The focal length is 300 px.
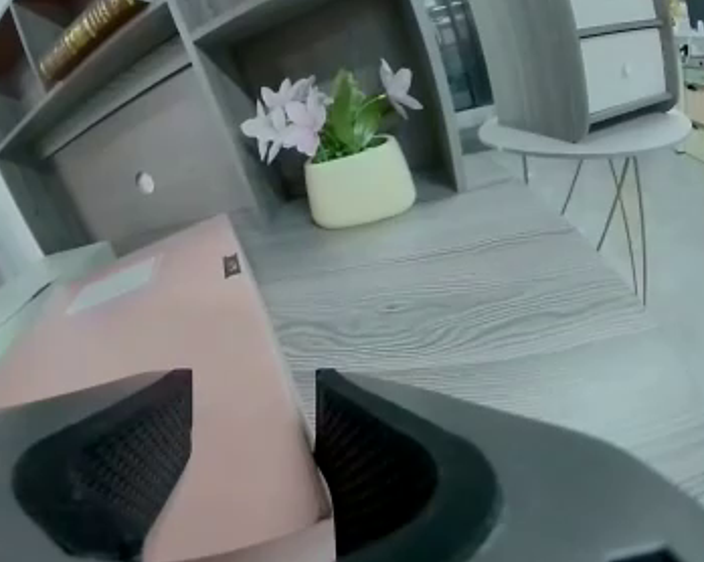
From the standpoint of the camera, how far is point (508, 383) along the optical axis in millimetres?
156

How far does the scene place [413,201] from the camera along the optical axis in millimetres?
346

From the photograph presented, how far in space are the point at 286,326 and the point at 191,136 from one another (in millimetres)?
429

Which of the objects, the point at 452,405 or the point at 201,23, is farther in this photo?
the point at 201,23

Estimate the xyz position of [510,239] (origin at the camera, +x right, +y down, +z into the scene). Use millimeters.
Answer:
(130, -30, 251)

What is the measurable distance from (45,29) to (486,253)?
749 mm

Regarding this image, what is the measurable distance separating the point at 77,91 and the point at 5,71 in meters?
0.367

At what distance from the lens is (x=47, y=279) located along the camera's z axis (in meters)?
0.300

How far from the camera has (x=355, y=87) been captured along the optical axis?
324 mm

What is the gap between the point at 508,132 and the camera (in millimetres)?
657

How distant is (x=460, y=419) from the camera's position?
0.273ft

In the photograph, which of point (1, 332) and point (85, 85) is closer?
point (1, 332)

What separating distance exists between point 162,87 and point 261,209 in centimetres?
30.8

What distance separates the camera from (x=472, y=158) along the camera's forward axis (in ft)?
1.387

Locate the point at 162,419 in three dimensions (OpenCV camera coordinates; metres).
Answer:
(-0.059, 0.050, 0.087)

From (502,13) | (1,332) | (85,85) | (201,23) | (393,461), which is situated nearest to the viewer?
(393,461)

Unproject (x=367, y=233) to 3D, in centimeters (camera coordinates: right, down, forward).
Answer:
(1.7, -4.9, 32.3)

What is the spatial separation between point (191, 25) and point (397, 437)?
432mm

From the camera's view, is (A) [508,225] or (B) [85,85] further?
(B) [85,85]

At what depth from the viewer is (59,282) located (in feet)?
0.982

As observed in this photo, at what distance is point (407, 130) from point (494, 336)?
1.104ft

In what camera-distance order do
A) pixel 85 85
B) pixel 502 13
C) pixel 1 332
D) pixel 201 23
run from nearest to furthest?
1. pixel 1 332
2. pixel 201 23
3. pixel 85 85
4. pixel 502 13

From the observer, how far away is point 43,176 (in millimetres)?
472
